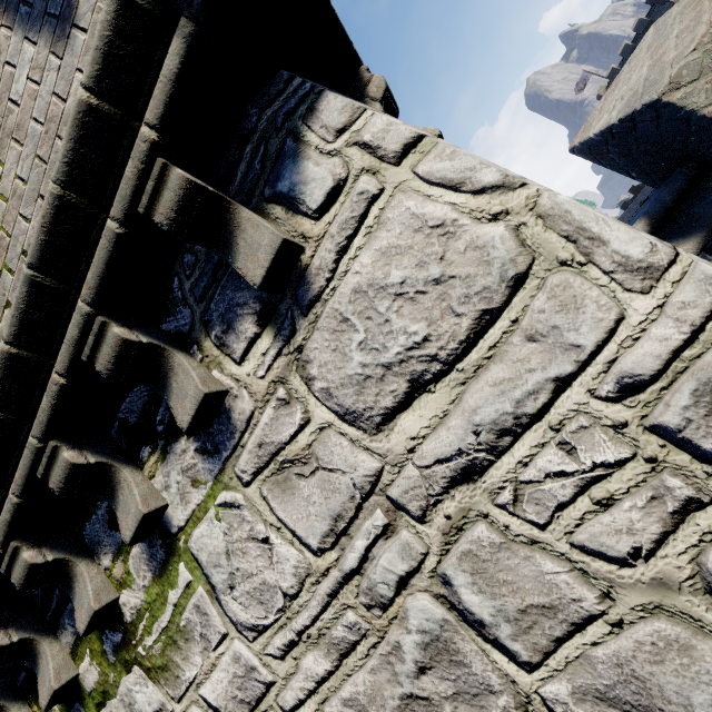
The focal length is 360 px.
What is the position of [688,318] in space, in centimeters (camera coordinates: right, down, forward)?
(126, -14, 135)

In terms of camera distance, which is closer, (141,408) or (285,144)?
(285,144)

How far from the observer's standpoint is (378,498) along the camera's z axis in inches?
73.0

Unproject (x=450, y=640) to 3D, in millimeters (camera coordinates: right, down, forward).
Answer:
(458, 1384, 1733)

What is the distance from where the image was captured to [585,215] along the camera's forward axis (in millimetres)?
1537

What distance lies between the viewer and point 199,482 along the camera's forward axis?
237cm

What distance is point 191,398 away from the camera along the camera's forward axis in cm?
212

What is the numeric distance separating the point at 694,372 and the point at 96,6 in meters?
3.31

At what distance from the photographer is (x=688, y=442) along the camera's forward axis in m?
1.34

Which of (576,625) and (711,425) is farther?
(576,625)

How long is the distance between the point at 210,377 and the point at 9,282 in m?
1.50

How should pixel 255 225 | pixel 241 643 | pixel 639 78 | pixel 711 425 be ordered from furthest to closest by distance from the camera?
pixel 639 78 > pixel 241 643 > pixel 255 225 > pixel 711 425

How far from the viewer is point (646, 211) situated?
318 centimetres

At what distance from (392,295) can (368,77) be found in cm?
192

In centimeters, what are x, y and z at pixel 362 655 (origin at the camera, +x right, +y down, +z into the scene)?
(3, 162, 193)

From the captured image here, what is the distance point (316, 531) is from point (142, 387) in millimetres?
1607

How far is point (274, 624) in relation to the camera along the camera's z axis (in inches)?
85.0

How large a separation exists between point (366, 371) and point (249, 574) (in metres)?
1.52

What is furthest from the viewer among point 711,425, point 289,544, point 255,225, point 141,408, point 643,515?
point 141,408

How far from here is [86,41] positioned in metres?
1.93

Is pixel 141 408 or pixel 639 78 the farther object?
pixel 639 78

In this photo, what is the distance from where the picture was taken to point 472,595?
1.68 metres

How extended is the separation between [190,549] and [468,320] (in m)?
2.34
